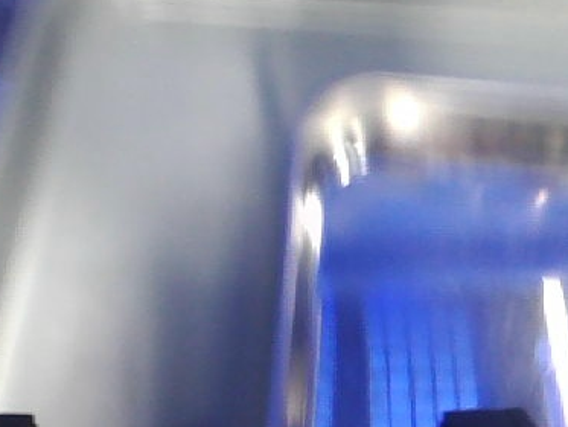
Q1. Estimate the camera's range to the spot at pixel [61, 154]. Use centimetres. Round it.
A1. 24

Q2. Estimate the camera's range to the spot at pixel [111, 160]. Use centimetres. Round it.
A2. 24

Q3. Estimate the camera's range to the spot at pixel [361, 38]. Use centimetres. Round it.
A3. 26

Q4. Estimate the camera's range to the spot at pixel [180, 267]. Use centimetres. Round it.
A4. 22

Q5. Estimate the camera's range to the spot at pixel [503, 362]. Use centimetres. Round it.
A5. 25

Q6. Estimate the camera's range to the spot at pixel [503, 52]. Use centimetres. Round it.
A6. 26

